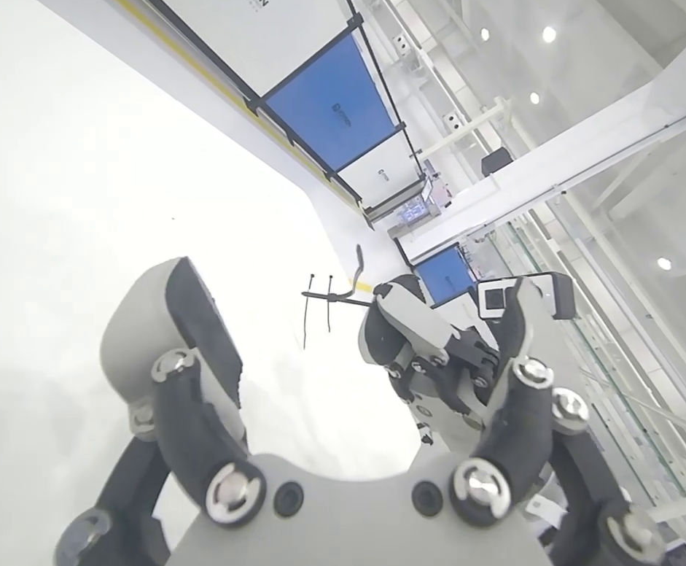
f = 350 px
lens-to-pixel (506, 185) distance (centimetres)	289
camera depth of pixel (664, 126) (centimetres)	209
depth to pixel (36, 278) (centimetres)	21
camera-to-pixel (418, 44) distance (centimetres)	470
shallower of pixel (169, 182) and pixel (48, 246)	pixel (48, 246)
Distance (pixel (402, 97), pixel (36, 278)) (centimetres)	535
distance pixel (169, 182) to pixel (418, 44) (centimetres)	566
